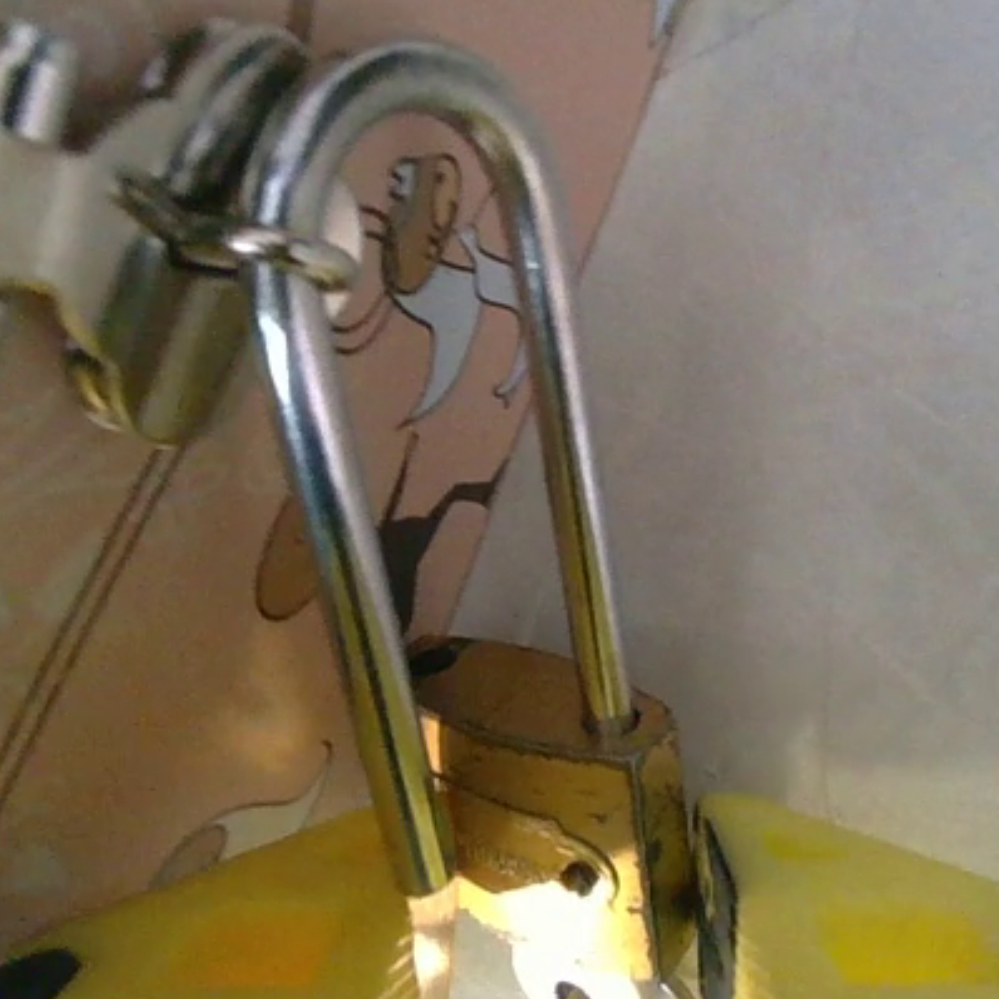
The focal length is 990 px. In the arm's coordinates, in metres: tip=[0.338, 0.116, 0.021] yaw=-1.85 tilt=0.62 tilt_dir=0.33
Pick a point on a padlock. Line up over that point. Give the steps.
Padlock: at (545, 809)
Where the gripper would land: (573, 844)
Offset right in the image ≈ 0.002 m
Offset up in the image ≈ 0.006 m
Image right, in the arm's axes = (cos(yaw), sin(yaw)) = (cos(-1.85), sin(-1.85)) = (-0.276, -0.961)
Image up, in the arm's axes = (-sin(yaw), cos(yaw)) = (0.961, -0.276)
Move = offset right · image right + offset up · image up = 0.002 · (-0.276, -0.961) + 0.006 · (0.961, -0.276) = (0.005, -0.004) m
Goal = tip + move = (0.338, 0.116) + (0.005, -0.004) = (0.343, 0.112) m
Distance to move = √(0.005² + (-0.004)²) = 0.006 m
Lined up already (within 0.02 m)? 0.006 < 0.02, so yes
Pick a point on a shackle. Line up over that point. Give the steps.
Shackle: at (332, 520)
Where the gripper would land: (573, 844)
Offset right in the image ≈ -0.002 m
Offset up in the image ≈ 0.031 m
Image right, in the arm's axes = (cos(yaw), sin(yaw)) = (cos(-1.85), sin(-1.85)) = (-0.276, -0.961)
Image up, in the arm's axes = (-sin(yaw), cos(yaw)) = (0.961, -0.276)
Move = offset right · image right + offset up · image up = -0.002 · (-0.276, -0.961) + 0.031 · (0.961, -0.276) = (0.030, -0.007) m
Goal = tip + move = (0.338, 0.116) + (0.030, -0.007) = (0.368, 0.109) m
Distance to move = √(0.030² + (-0.007)²) = 0.031 m
Lined up already (within 0.02 m)? 0.031 ≥ 0.02, so no
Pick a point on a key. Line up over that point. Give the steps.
Key: at (608, 995)
Where the gripper would land: (573, 844)
Offset right in the image ≈ 0.004 m
Offset up in the image ≈ -0.013 m
Image right, in the arm's axes = (cos(yaw), sin(yaw)) = (cos(-1.85), sin(-1.85)) = (-0.276, -0.961)
Image up, in the arm's axes = (-sin(yaw), cos(yaw)) = (0.961, -0.276)
Move = offset right · image right + offset up · image up = 0.004 · (-0.276, -0.961) + (-0.013) · (0.961, -0.276) = (-0.014, 0.000) m
Goal = tip + move = (0.338, 0.116) + (-0.014, 0.000) = (0.324, 0.116) m
Distance to move = √((-0.014)² + 0.000²) = 0.014 m
Lined up already (within 0.02 m)? 0.014 < 0.02, so yes
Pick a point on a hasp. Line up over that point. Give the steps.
Hasp: at (71, 297)
Where the gripper would land: (573, 844)
Offset right in the image ≈ -0.008 m
Offset up in the image ≈ 0.043 m
Image right, in the arm's axes = (cos(yaw), sin(yaw)) = (cos(-1.85), sin(-1.85)) = (-0.276, -0.961)
Image up, in the arm's axes = (-sin(yaw), cos(yaw)) = (0.961, -0.276)
Move = offset right · image right + offset up · image up = -0.008 · (-0.276, -0.961) + 0.043 · (0.961, -0.276) = (0.044, -0.004) m
Goal = tip + move = (0.338, 0.116) + (0.044, -0.004) = (0.382, 0.112) m
Distance to move = √(0.044² + (-0.004)²) = 0.044 m
Lined up already (within 0.02 m)? 0.044 ≥ 0.02, so no
